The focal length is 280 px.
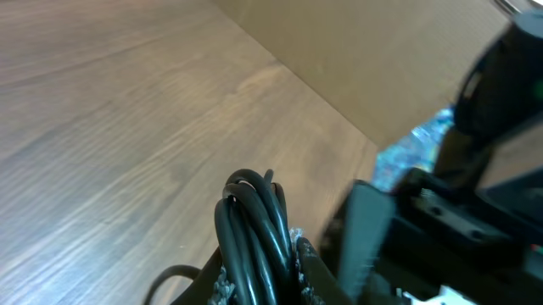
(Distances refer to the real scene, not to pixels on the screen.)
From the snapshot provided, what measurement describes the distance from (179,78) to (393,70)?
0.542m

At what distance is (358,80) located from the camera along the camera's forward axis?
2.562 feet

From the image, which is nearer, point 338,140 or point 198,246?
point 198,246

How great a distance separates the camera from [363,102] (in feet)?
2.660

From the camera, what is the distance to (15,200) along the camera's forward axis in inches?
13.29

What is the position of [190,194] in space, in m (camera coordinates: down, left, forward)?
(0.069, 0.137, 0.460)

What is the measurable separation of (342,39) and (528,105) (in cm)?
66.0

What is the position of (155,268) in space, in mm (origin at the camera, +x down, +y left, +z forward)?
(159, 160, 375)

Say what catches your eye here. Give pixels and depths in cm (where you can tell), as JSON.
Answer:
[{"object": "cables", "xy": [254, 229]}, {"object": "tabletop", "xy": [103, 101], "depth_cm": 47.1}]

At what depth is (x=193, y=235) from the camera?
42.7cm

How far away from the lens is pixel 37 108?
0.408 m

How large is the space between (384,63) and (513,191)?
694 mm

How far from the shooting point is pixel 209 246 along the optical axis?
1.412ft

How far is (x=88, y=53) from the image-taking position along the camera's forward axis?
1.663 ft

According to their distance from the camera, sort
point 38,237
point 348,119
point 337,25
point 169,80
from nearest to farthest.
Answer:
point 38,237 < point 169,80 < point 337,25 < point 348,119

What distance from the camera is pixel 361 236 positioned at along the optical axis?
0.389 ft

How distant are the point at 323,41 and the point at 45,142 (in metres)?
0.665

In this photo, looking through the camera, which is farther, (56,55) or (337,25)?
(337,25)
